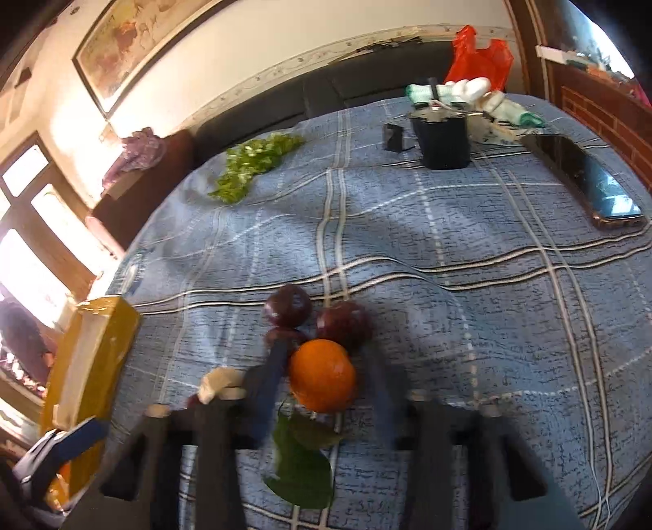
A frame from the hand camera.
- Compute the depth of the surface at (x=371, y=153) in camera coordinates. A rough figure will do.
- roughly 27 cm
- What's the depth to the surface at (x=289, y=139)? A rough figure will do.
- roughly 37 cm
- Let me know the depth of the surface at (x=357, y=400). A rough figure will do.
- roughly 11 cm
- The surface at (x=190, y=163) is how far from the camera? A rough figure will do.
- roughly 138 cm
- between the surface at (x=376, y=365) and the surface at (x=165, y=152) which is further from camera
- the surface at (x=165, y=152)
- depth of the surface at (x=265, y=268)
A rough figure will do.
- roughly 20 cm
